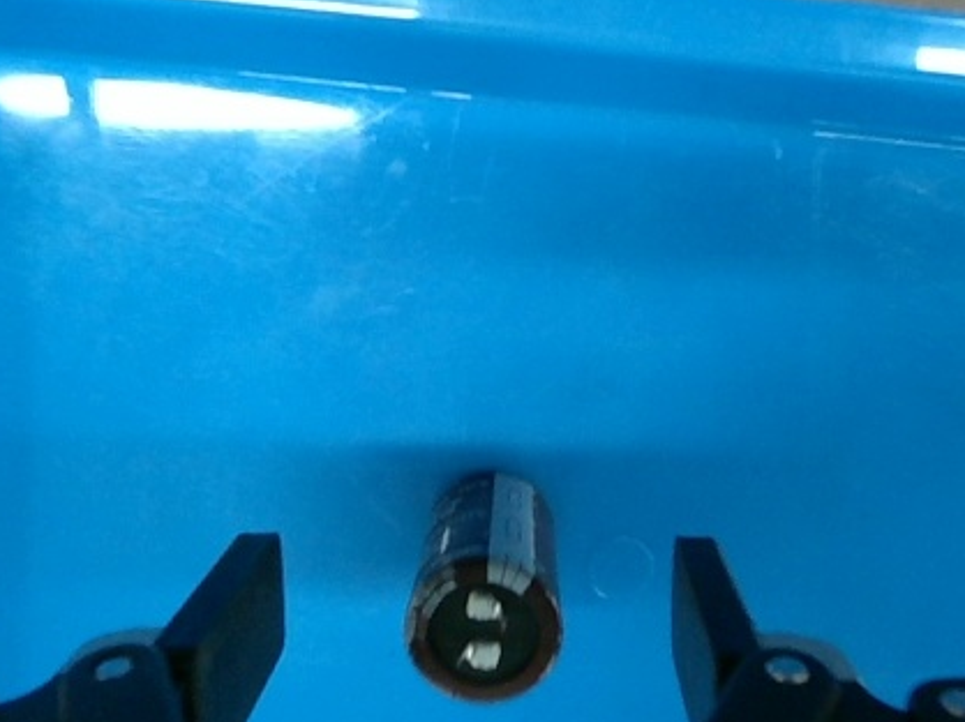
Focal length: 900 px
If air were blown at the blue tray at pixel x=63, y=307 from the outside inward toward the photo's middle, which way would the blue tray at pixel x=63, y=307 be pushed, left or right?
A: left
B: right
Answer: B
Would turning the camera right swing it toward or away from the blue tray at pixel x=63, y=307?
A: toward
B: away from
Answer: B
